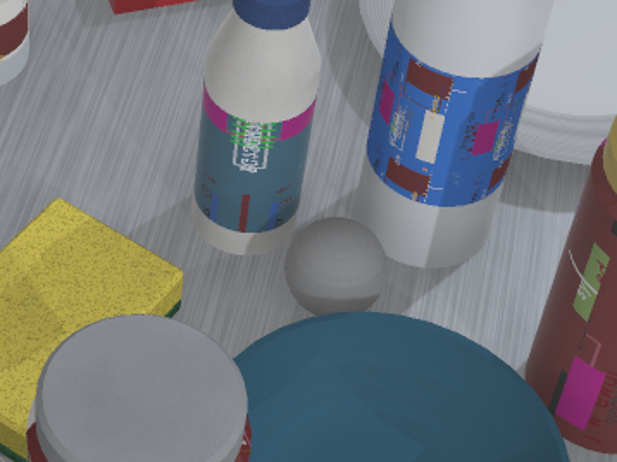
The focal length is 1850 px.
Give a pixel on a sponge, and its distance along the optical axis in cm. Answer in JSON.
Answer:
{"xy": [26, 318], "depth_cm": 72.7}

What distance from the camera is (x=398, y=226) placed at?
78.4cm

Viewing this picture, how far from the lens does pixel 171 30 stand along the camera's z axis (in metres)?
0.878

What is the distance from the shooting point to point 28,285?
0.737 metres

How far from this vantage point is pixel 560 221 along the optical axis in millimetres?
825

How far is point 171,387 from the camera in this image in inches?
22.22

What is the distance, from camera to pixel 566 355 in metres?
0.714

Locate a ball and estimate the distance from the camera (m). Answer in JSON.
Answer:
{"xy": [335, 266], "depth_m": 0.744}
